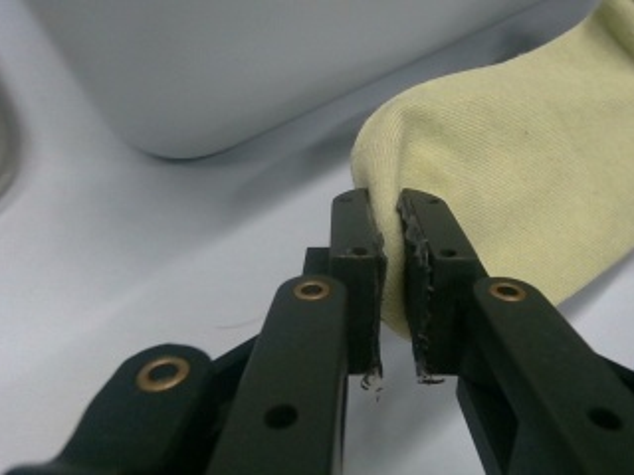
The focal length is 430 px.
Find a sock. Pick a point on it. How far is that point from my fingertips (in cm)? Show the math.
Where the fingertips would meet: pixel (395, 245), depth ≈ 11.2 cm
Sock: pixel (573, 141), depth ≈ 13.6 cm
Forward = object depth − fingertip depth = 13.6 − 11.2 = 2.4 cm
Right of the fingertips ≈ 5.9 cm
Down from the fingertips ≈ -3.3 cm
Straight-line distance = √(forward² + right² + down²) = √(2.4² + 5.9² + (-3.3)²) = 7.2 cm
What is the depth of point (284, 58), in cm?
13.6
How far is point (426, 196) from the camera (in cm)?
10.6
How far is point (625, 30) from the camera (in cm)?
15.8
